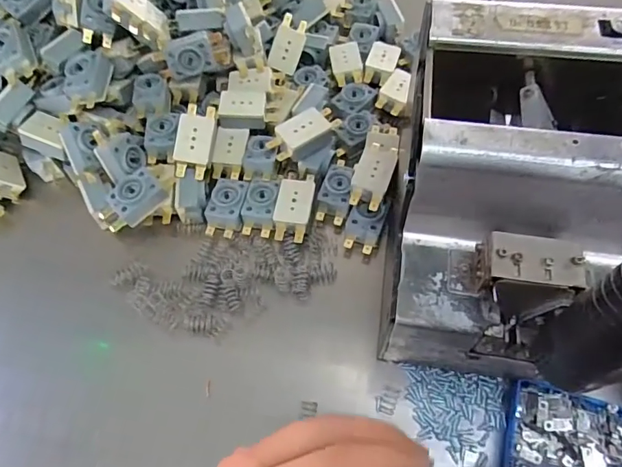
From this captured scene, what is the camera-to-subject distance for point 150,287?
0.33m

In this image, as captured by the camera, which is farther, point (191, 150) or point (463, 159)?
point (191, 150)

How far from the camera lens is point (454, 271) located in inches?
9.82

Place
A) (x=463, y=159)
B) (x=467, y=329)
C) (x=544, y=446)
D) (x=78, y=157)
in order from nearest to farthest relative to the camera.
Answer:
1. (x=463, y=159)
2. (x=467, y=329)
3. (x=544, y=446)
4. (x=78, y=157)

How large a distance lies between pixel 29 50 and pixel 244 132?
0.18 meters

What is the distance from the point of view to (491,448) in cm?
27.5

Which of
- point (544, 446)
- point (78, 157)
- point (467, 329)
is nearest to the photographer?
point (467, 329)

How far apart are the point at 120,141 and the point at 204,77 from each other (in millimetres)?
105

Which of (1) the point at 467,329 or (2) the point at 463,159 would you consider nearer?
(2) the point at 463,159

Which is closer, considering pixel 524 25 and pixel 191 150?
pixel 524 25

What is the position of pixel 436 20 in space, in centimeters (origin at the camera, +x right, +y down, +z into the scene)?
(7.0, -11.8, 25.8)

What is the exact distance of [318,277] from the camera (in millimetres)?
337

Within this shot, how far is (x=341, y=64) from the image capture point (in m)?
0.42

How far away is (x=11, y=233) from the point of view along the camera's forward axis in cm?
38.9

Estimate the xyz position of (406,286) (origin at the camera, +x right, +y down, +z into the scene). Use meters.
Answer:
(0.051, 0.028, 0.247)

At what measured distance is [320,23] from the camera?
0.45 metres

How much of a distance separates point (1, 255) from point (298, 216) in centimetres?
25.4

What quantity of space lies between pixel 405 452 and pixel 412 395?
3.50 inches

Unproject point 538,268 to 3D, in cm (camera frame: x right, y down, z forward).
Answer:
(11.0, 1.7, 22.3)

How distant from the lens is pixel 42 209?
15.52 inches

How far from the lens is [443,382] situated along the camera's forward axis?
295mm

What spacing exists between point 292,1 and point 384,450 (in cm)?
40.8

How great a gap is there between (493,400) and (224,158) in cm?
26.2
